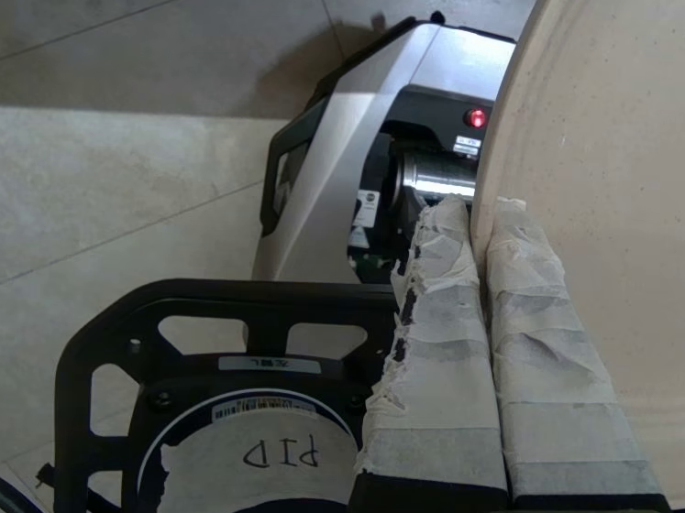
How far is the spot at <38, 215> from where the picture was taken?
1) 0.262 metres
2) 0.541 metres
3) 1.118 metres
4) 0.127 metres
3
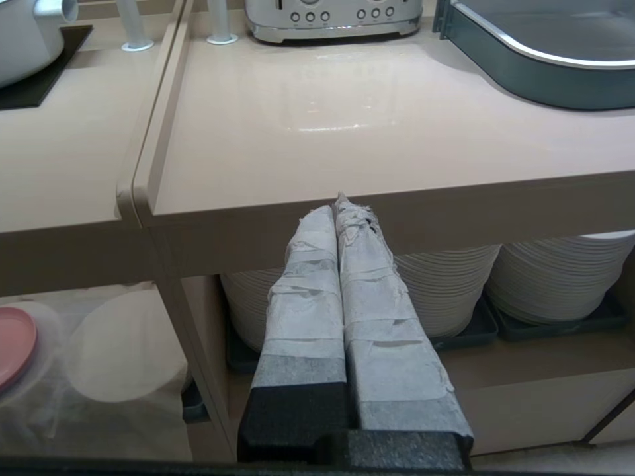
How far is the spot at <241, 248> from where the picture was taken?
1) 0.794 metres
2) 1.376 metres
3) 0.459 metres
3
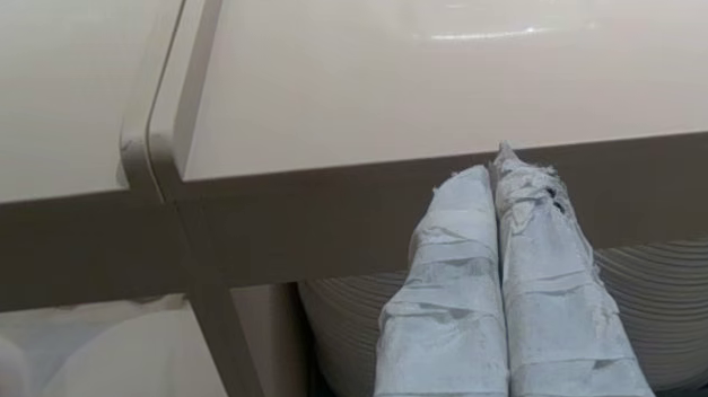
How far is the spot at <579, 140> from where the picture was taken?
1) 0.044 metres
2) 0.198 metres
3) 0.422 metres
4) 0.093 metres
3
